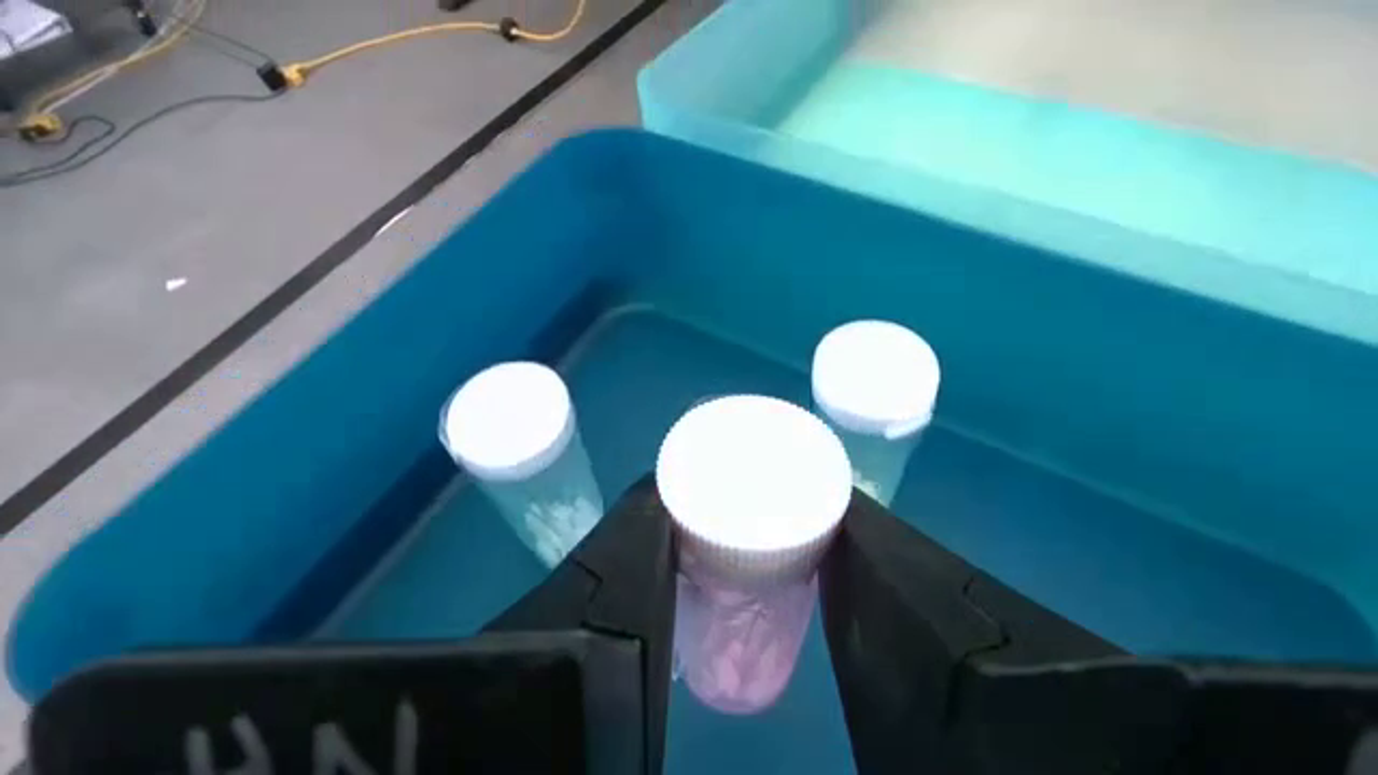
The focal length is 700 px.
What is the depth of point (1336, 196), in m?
0.268
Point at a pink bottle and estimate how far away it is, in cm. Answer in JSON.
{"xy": [754, 470], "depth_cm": 9.4}
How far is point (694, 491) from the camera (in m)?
0.092
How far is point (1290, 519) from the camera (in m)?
0.176
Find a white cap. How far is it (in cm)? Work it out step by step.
Pixel: (877, 373)
Edge pixels: (812, 366), (937, 389)
Size in pixels = sqrt((937 - 812)**2 + (389 - 366)**2) = 127 px
Physical size ~ 2.7 cm
Depth = focal length * physical size / size in pixels = 700 * 2.7 / 127 = 14.9 cm
